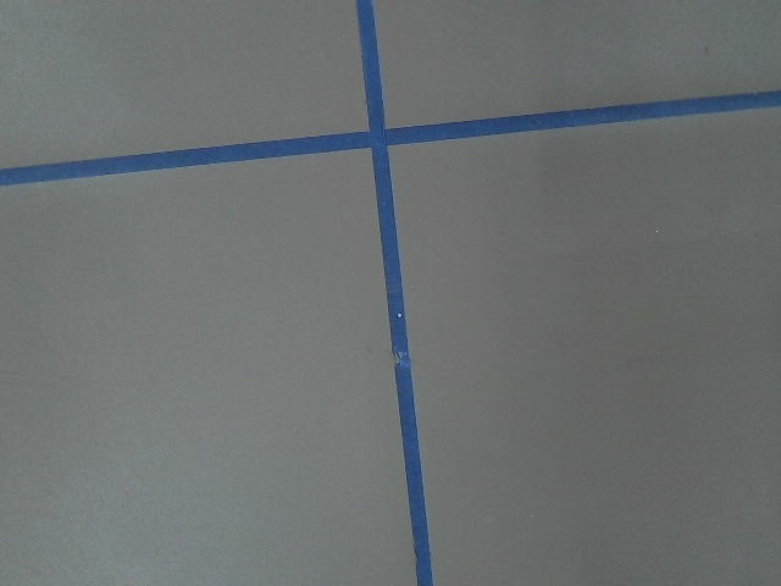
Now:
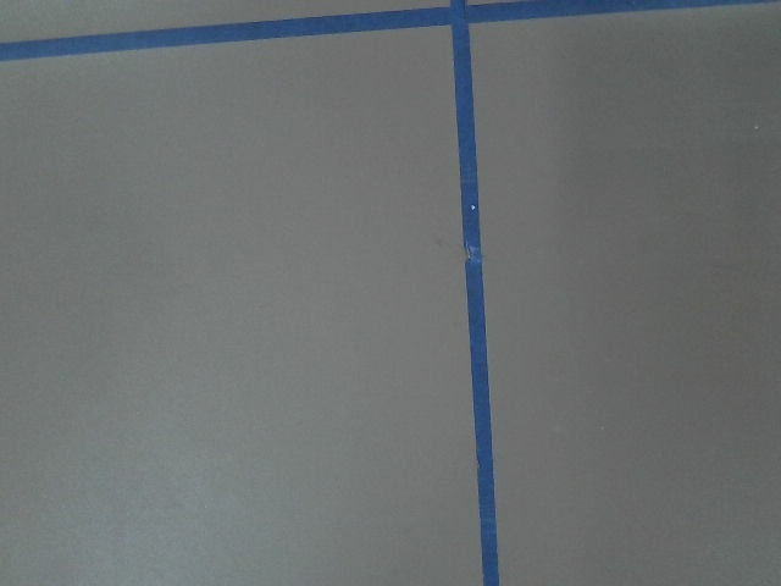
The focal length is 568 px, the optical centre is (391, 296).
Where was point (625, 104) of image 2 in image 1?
[535, 215]
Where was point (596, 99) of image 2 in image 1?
[508, 212]
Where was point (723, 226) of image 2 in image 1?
[632, 323]
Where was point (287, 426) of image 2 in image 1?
[229, 531]
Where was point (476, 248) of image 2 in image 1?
[404, 353]
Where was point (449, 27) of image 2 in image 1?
[369, 149]
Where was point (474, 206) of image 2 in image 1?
[400, 314]
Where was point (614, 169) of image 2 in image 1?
[529, 275]
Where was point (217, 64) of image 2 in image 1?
[150, 189]
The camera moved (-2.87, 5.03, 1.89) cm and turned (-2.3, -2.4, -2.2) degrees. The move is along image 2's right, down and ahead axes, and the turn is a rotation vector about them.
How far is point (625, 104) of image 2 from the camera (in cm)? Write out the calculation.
In image 1: (535, 215)
Lens distortion: small
Without the rotation = (535, 215) rotated by (2.3, 2.4, 2.2) degrees = (565, 197)
Shift in y = 197 - 104 = 93 px
Pixels from centre = 197 - 296 = -99 px
Depth = (focal length * move down - pixels from centre * move ahead) / shift = (568 * 5.03 - (-99) * 1.89) / 93 = (2857.04 - (-187.11)) / 93 = 3044.15 / 93 = 32.7 cm
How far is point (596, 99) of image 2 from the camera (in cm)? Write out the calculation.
In image 1: (508, 212)
Lens distortion: small
Without the rotation = (508, 212) rotated by (2.3, 2.4, 2.2) degrees = (538, 193)
Shift in y = 193 - 99 = 94 px
Pixels from centre = 193 - 296 = -103 px
Depth = (focal length * move down - pixels from centre * move ahead) / shift = (568 * 5.03 - (-103) * 1.89) / 94 = (2857.04 - (-194.67)) / 94 = 3051.71 / 94 = 32.5 cm
